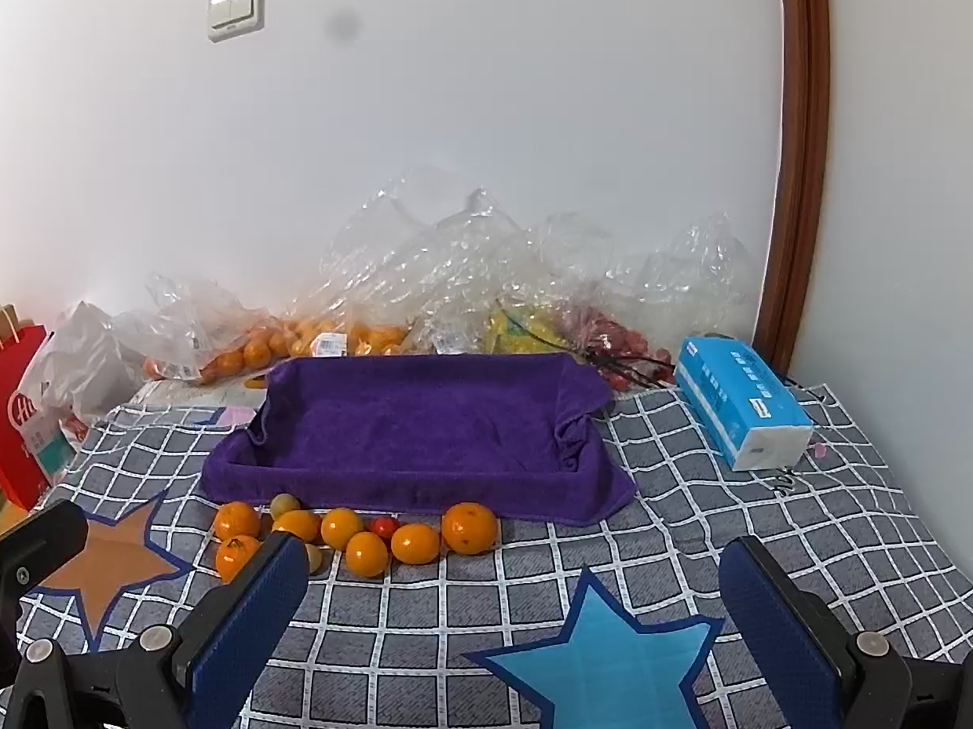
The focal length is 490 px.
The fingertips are 0.19 meters off the work surface.
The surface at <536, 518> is 0.00 meters above the work surface.
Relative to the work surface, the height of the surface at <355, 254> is 0.13 meters.
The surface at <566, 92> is 0.32 meters above the work surface.
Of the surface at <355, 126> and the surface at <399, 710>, the surface at <399, 710> is lower.
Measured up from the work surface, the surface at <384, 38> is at 0.41 meters.
